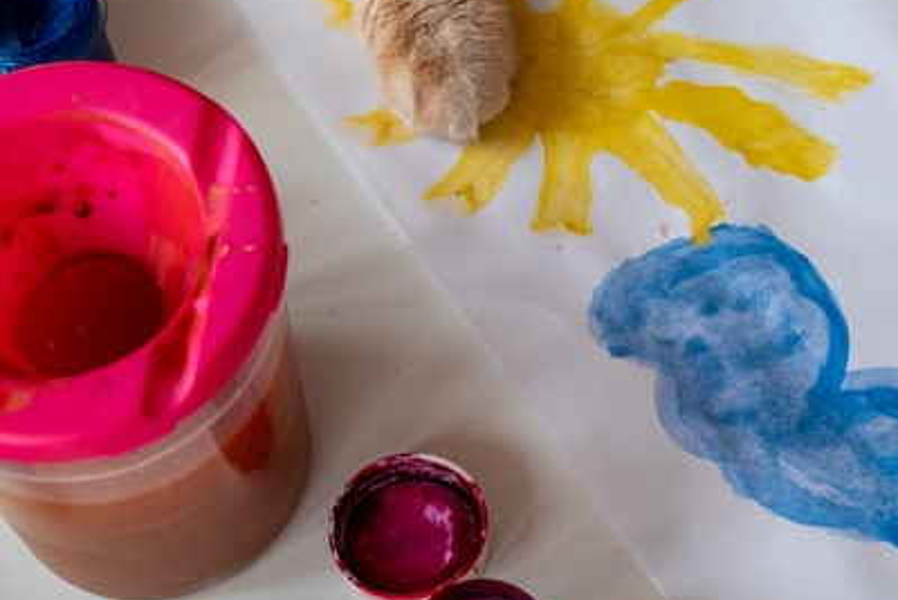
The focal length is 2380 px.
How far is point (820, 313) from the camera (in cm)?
55.1
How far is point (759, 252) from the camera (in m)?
0.558
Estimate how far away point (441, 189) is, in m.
0.564
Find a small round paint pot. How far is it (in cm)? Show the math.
Pixel: (409, 526)
Opposite edges: (333, 553), (486, 502)
Size in the image = √((486 - 333)² + (553 - 502)²) = 161 px
True size ≈ 3.5 cm
Distance = focal length × true size / size in the image = 2380 × 3.5 / 161 = 51.7 cm
